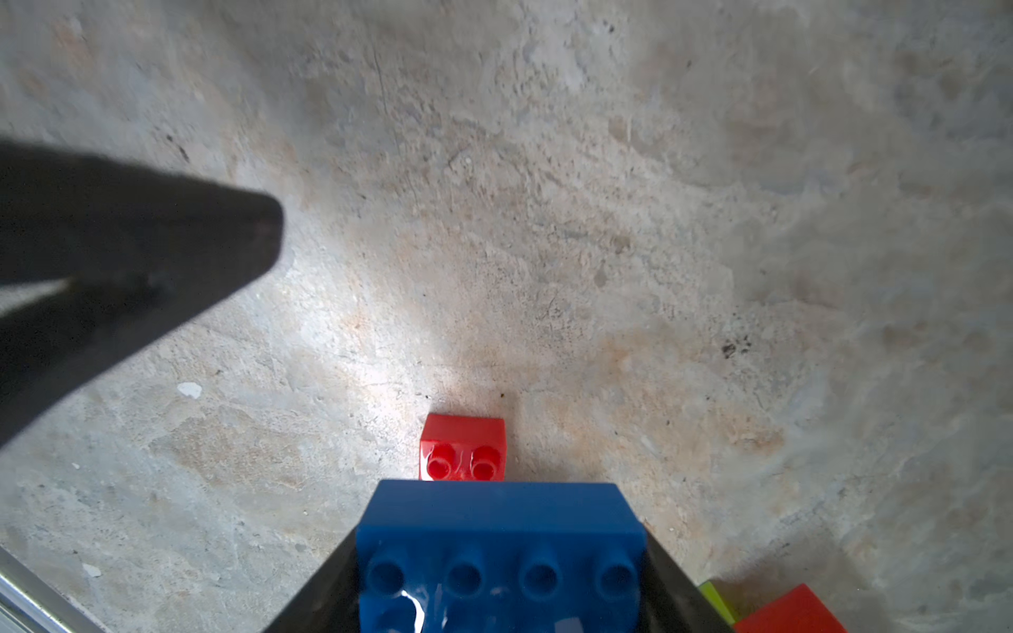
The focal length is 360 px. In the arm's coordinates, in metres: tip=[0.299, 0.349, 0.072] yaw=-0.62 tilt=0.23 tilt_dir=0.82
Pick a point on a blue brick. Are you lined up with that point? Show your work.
Blue brick: at (487, 557)
Spot straight below the gripper: (494, 536)
Offset right in the picture ≈ -0.003 m
Offset up in the picture ≈ 0.014 m (measured parallel to the ground, though from here the point appears below the landing spot)
Picture right, in the arm's axes = (cos(yaw), sin(yaw)) = (cos(-0.62), sin(-0.62)) = (0.814, -0.581)
Picture up, in the arm's axes = (-sin(yaw), cos(yaw)) = (0.581, 0.814)
Move = offset right · picture right + offset up · picture up = -0.003 · (0.814, -0.581) + 0.014 · (0.581, 0.814) = (0.006, 0.013) m
New position = tip + move = (0.299, 0.349) + (0.006, 0.013) = (0.305, 0.362) m
Distance to move = √(0.006² + 0.013²) = 0.014 m
Lined up (within 0.02 m)? 0.014 < 0.02, so yes
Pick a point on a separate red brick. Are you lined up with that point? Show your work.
Separate red brick: at (462, 444)
Spot straight below the gripper: (494, 536)
Offset right in the picture ≈ -0.012 m
Offset up in the picture ≈ 0.003 m
Picture right, in the arm's axes = (cos(yaw), sin(yaw)) = (cos(-0.62), sin(-0.62)) = (0.814, -0.581)
Picture up, in the arm's axes = (-sin(yaw), cos(yaw)) = (0.581, 0.814)
Move = offset right · picture right + offset up · picture up = -0.012 · (0.814, -0.581) + 0.003 · (0.581, 0.814) = (-0.008, 0.009) m
New position = tip + move = (0.299, 0.349) + (-0.008, 0.009) = (0.291, 0.358) m
Distance to move = √((-0.008)² + 0.009²) = 0.012 m
Lined up (within 0.02 m)? 0.012 < 0.02, so yes
